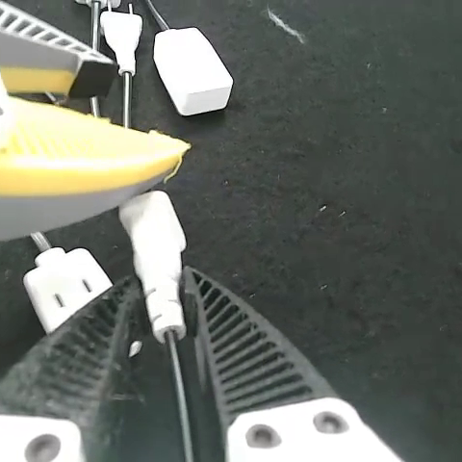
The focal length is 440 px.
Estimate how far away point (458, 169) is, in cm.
26.7
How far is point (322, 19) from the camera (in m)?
0.301
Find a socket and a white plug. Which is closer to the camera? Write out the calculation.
Socket: at (64, 285), depth ≈ 17.8 cm
White plug: at (155, 252), depth ≈ 12.4 cm
Compare the depths: 12.4 < 17.8
Answer: white plug
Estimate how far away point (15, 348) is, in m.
0.180
